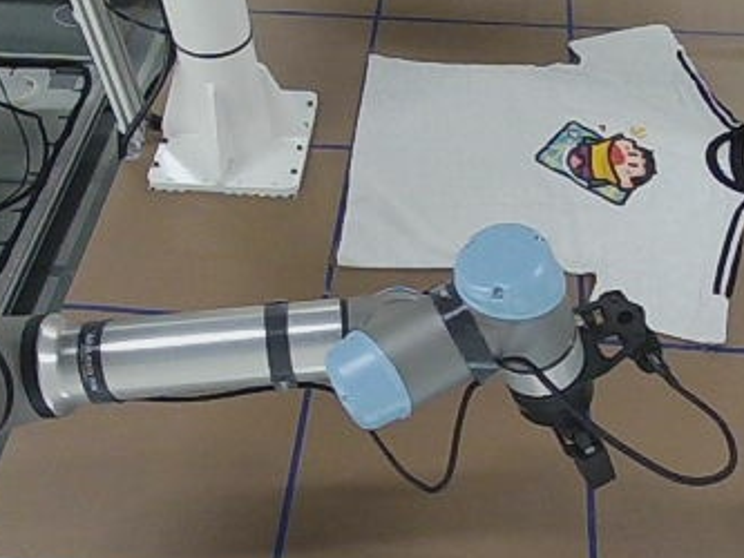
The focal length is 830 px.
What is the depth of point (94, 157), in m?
2.712
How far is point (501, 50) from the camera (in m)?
1.655
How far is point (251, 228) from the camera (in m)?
1.367
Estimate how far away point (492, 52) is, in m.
1.651
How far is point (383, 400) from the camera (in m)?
0.623
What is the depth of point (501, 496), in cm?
109.2
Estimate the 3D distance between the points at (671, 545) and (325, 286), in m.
0.638
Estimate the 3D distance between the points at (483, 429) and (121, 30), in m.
0.882
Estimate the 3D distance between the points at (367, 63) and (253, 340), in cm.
104.6
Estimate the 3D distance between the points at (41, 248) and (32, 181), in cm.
21.3
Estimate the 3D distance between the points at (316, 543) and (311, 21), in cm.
113.3
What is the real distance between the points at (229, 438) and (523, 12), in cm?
112.2
